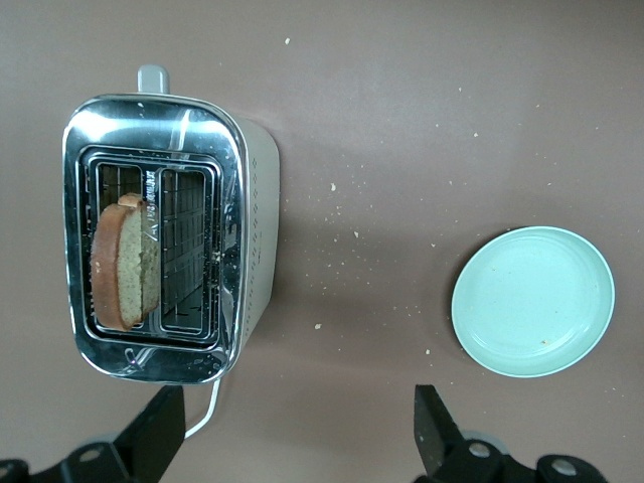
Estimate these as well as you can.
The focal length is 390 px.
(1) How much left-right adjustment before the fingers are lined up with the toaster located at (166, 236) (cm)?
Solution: Just about 12.5 centimeters left.
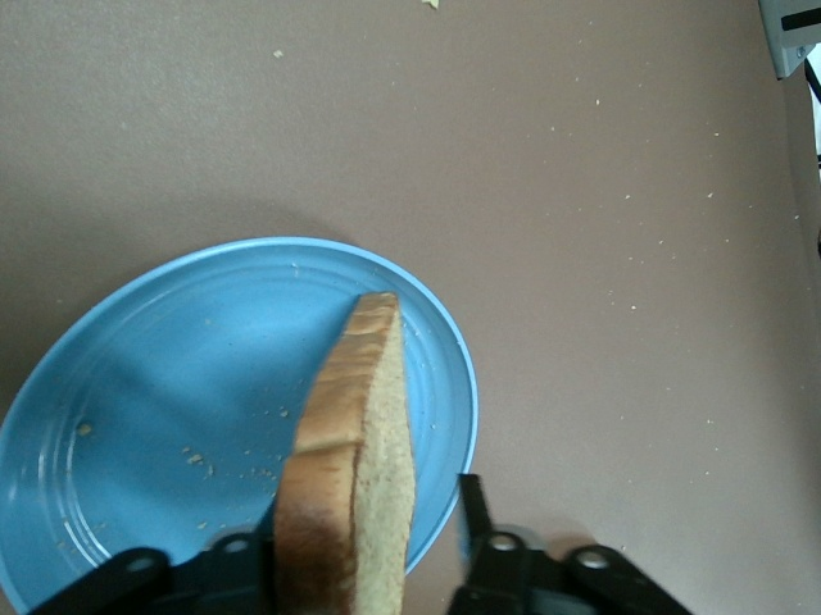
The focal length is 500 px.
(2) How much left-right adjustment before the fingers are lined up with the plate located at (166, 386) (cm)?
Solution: Just about 8.7 centimeters left.
